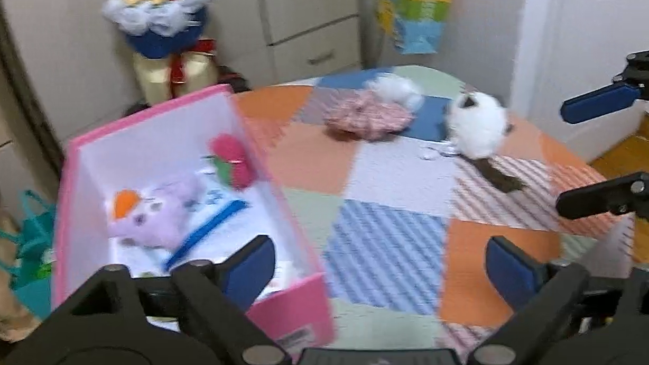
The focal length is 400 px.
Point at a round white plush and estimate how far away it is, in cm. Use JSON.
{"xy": [479, 127], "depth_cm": 45.1}
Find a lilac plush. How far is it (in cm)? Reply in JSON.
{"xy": [156, 222], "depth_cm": 33.0}
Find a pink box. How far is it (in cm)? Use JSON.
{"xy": [156, 144], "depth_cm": 41.2}
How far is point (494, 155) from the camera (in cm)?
48.9
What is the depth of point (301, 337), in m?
0.267
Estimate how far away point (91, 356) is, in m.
0.050
